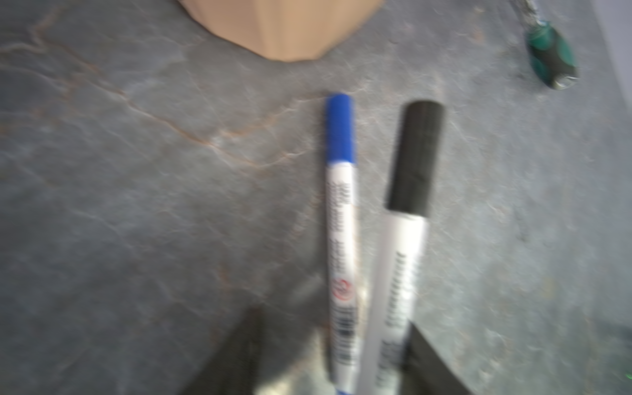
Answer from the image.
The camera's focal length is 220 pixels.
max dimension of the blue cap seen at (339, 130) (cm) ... 3
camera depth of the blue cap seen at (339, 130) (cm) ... 11
